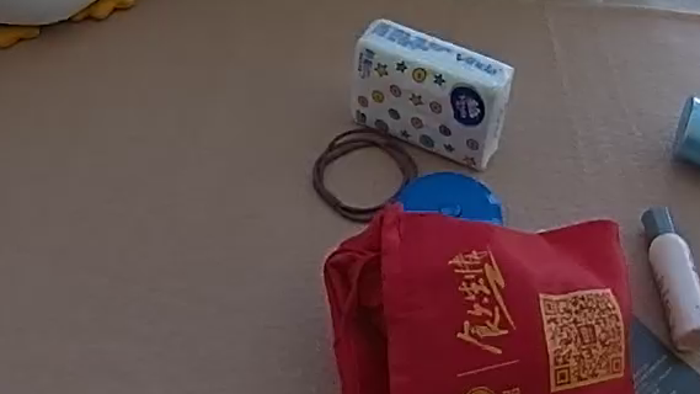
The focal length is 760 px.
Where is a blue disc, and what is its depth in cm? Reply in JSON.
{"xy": [450, 192], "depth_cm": 34.9}
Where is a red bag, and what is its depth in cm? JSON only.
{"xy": [479, 342], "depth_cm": 25.6}
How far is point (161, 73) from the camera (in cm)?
42.2
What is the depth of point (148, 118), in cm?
39.8
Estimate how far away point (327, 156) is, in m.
0.38
